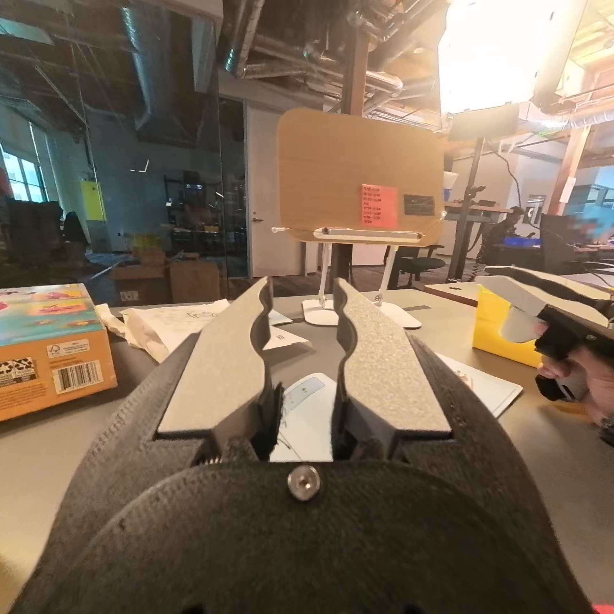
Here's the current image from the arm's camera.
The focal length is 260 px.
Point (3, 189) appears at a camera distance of 357.6cm.
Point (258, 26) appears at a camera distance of 268.3cm.
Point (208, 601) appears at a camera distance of 3.7cm.
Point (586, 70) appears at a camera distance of 407.4cm.
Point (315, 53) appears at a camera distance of 262.6cm.
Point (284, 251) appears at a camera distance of 429.8cm.
